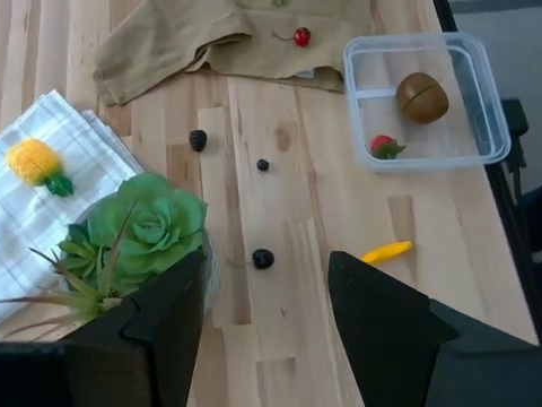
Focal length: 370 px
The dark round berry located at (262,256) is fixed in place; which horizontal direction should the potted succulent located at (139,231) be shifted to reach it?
Right.
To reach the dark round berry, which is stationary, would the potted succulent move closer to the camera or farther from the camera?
Farther.
